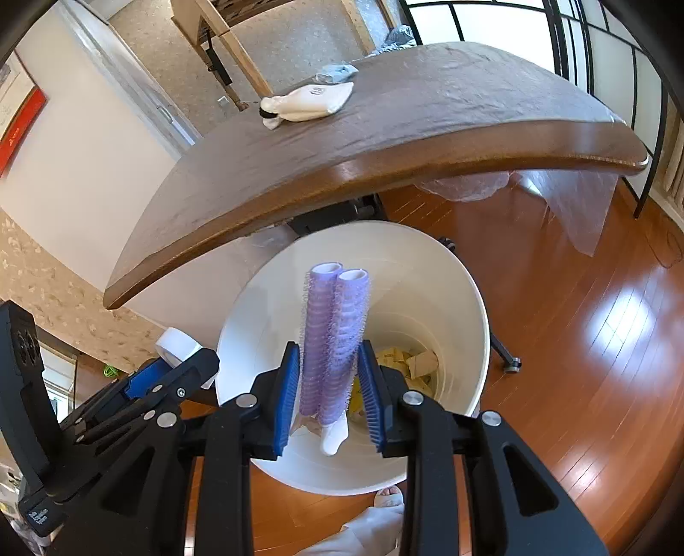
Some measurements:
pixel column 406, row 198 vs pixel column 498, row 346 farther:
pixel column 406, row 198
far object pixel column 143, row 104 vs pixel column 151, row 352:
pixel column 151, row 352
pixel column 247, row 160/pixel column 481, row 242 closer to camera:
pixel column 247, row 160
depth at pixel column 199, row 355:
14.2 centimeters
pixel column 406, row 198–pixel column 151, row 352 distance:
156.6 centimeters
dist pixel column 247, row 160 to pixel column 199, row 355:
22.5 centimeters
